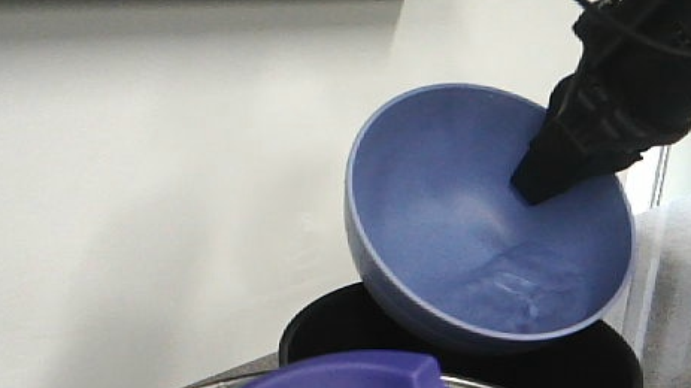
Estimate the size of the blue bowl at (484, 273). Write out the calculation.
Real span ≈ 14.6 cm
Edge pixels: (346, 219), (632, 219)
Span in pixels = 632 - 346 = 286 px
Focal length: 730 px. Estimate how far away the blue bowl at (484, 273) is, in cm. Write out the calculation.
Distance = focal length · real span / span in pixels = 730 · 14.6 / 286 = 37.3 cm
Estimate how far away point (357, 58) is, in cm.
56.4
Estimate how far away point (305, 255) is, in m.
0.604
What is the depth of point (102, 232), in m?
0.480
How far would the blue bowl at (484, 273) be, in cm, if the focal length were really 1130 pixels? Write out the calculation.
Distance = focal length · real span / span in pixels = 1130 · 14.6 / 286 = 57.7 cm
